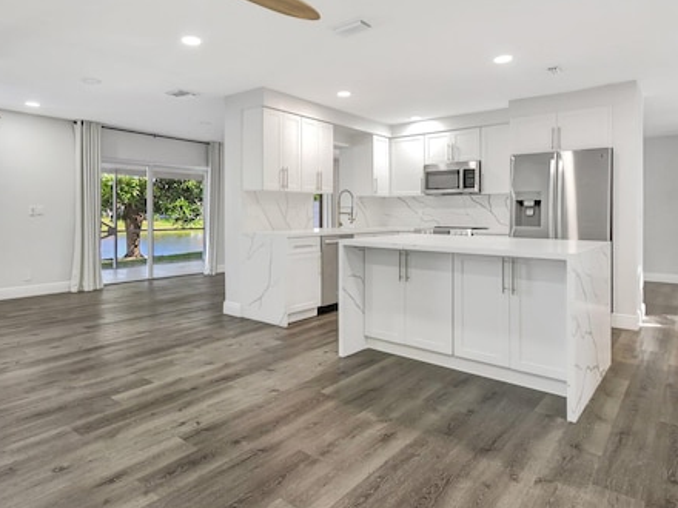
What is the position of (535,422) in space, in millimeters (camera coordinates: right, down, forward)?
(1080, 934, 2709)

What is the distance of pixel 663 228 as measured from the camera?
806 centimetres

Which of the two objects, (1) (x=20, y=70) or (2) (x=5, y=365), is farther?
(1) (x=20, y=70)

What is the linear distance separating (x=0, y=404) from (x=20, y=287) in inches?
169

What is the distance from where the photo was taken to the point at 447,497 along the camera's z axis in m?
1.98

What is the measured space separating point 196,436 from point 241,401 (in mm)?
492

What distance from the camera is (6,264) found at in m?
6.19

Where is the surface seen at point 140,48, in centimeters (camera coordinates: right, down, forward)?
(-162, -167, 373)

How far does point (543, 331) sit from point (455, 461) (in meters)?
1.19

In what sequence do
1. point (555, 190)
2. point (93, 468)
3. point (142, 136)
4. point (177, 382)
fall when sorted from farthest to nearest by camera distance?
1. point (142, 136)
2. point (555, 190)
3. point (177, 382)
4. point (93, 468)

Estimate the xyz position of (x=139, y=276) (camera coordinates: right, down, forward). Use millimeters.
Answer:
(-3581, 397, 8248)

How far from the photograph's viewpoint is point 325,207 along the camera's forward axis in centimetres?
783

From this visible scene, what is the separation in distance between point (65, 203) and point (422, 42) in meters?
5.71

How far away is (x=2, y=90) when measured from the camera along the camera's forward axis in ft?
16.3

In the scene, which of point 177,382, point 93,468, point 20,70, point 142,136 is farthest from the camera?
point 142,136

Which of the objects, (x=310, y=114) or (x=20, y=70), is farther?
(x=310, y=114)

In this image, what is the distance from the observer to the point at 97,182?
699 cm

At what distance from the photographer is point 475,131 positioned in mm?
6431

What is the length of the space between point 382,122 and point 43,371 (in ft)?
17.5

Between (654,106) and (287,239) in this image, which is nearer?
(287,239)

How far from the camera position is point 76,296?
255 inches

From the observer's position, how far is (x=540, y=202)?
534 centimetres

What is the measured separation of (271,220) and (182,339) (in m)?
1.89
